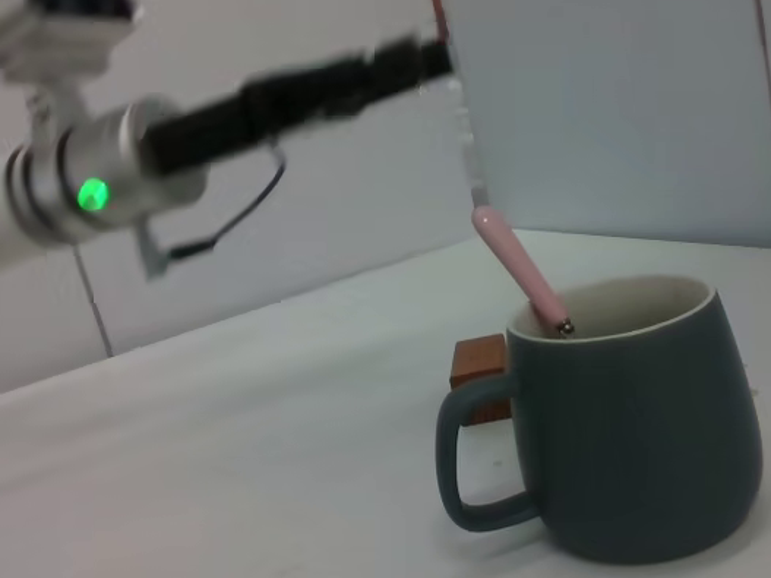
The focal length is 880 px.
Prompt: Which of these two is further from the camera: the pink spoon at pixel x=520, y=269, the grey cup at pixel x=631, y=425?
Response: The pink spoon.

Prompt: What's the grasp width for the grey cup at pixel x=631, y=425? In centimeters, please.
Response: 11.9 centimeters.

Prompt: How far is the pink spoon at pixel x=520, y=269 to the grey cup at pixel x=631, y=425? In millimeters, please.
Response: 85 millimeters.

